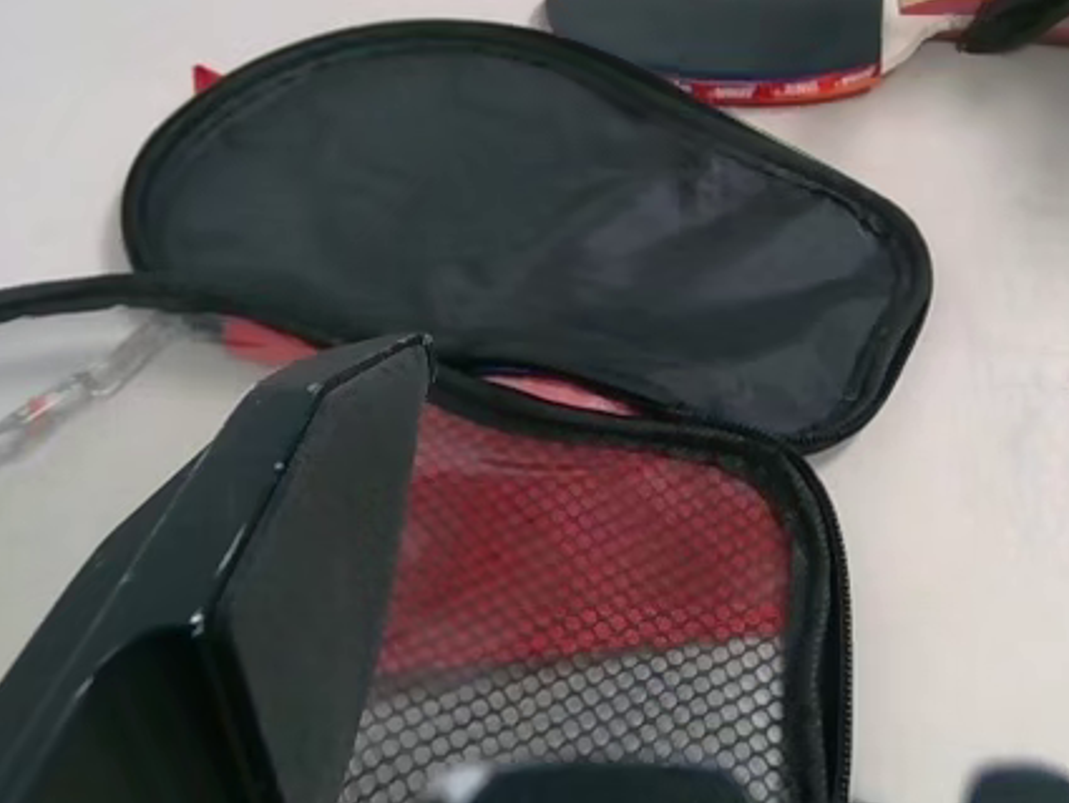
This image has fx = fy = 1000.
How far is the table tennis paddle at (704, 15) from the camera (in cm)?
43.1
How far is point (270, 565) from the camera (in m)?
0.063
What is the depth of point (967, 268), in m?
0.313
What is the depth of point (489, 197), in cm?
33.0
